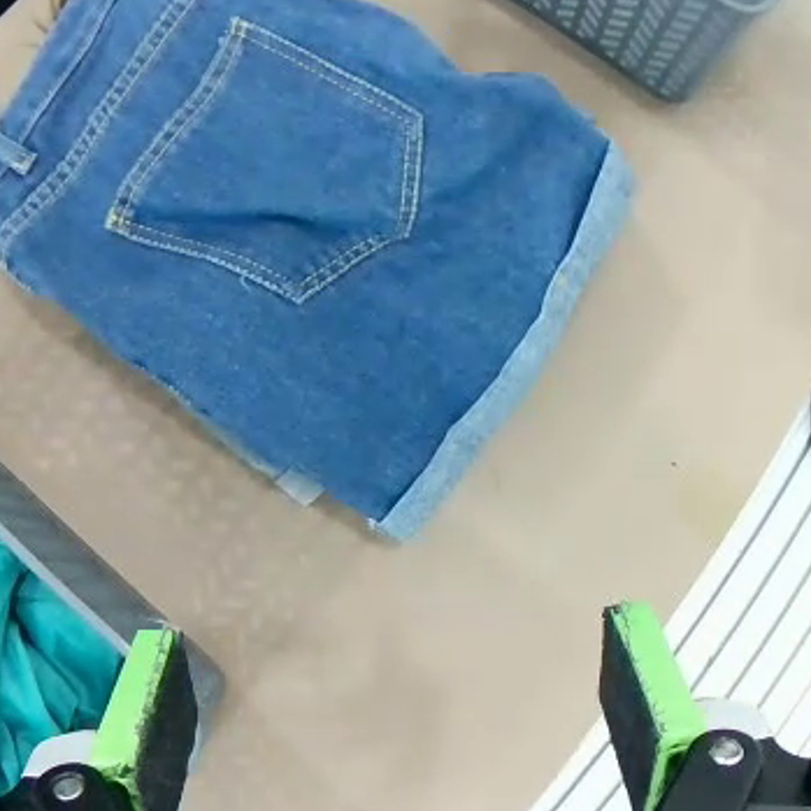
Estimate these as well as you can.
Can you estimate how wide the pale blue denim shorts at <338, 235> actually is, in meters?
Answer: 0.216 m
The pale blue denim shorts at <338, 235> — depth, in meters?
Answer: 0.402 m
